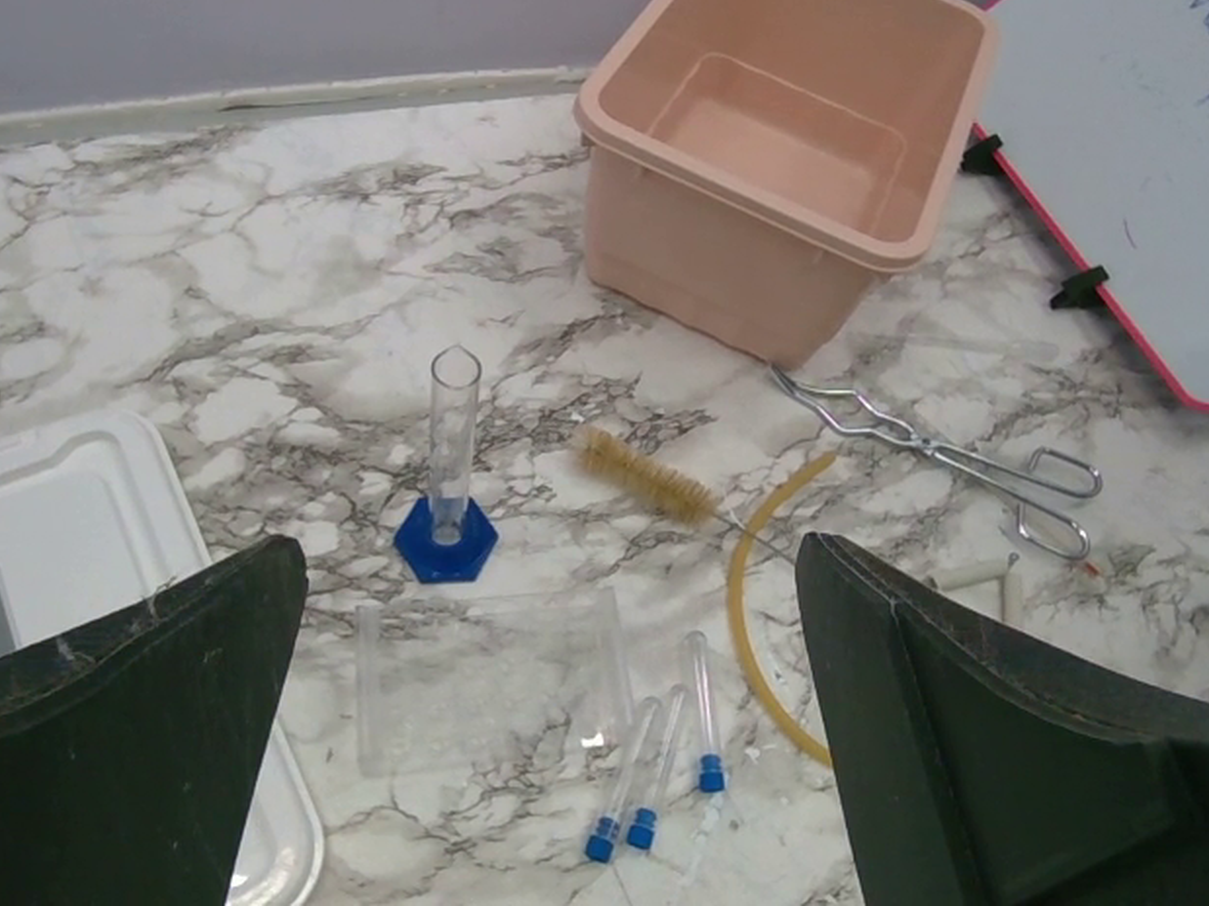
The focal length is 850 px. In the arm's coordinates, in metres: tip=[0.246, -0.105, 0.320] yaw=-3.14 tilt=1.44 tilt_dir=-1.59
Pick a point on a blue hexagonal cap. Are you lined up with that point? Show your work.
Blue hexagonal cap: pixel (440, 563)
Where the gripper would land if lowered vertically: (469, 828)
Gap right in the image: about -0.027 m
Gap up in the image: about 0.133 m
Image right, in the arm's axes = (cos(yaw), sin(yaw)) = (cos(-3.14), sin(-3.14)) = (-1.000, -0.002)
Image up, in the arm's axes = (-sin(yaw), cos(yaw)) = (0.002, -1.000)
Move = gap right * image right + gap up * image up = -0.027 * (-1.000, -0.002) + 0.133 * (0.002, -1.000) = (0.027, -0.133) m
Target = tip + move = (0.246, -0.105) + (0.027, -0.133) = (0.273, -0.238) m
Length of the move = sqrt(0.027^2 + (-0.133)^2) = 0.136 m
Lined up (within 0.02 m)? 0.136 >= 0.02, so no
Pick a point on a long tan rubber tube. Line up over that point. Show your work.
Long tan rubber tube: pixel (815, 467)
Where the gripper would land if lowered vertically: (469, 828)
Gap right in the image: about 0.204 m
Gap up in the image: about 0.219 m
Image right, in the arm's axes = (cos(yaw), sin(yaw)) = (cos(-3.14), sin(-3.14)) = (-1.000, -0.002)
Image up, in the arm's axes = (-sin(yaw), cos(yaw)) = (0.002, -1.000)
Move = gap right * image right + gap up * image up = 0.204 * (-1.000, -0.002) + 0.219 * (0.002, -1.000) = (-0.204, -0.219) m
Target = tip + move = (0.246, -0.105) + (-0.204, -0.219) = (0.042, -0.324) m
Length of the move = sqrt((-0.204)^2 + (-0.219)^2) = 0.299 m
Lined up already (within 0.02 m)? 0.299 >= 0.02, so no
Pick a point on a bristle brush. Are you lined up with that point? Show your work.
Bristle brush: pixel (608, 457)
Where the gripper would land if lowered vertically: (469, 828)
Gap right in the image: about 0.065 m
Gap up in the image: about 0.201 m
Image right, in the arm's axes = (cos(yaw), sin(yaw)) = (cos(-3.14), sin(-3.14)) = (-1.000, -0.002)
Image up, in the arm's axes = (-sin(yaw), cos(yaw)) = (0.002, -1.000)
Move = gap right * image right + gap up * image up = 0.065 * (-1.000, -0.002) + 0.201 * (0.002, -1.000) = (-0.065, -0.201) m
Target = tip + move = (0.246, -0.105) + (-0.065, -0.201) = (0.181, -0.306) m
Length of the move = sqrt((-0.065)^2 + (-0.201)^2) = 0.211 m
Lined up (within 0.02 m)? 0.211 >= 0.02, so no
